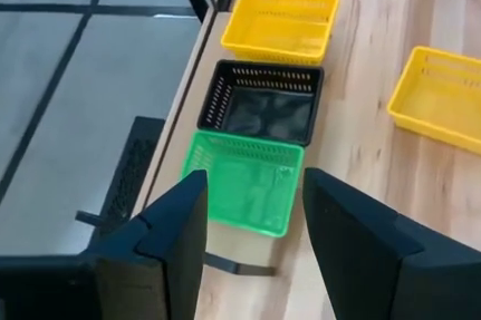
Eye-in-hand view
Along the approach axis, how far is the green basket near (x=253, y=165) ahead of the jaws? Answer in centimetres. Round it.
37 centimetres.
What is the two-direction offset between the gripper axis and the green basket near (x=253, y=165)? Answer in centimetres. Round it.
4 centimetres right; 18 centimetres down.
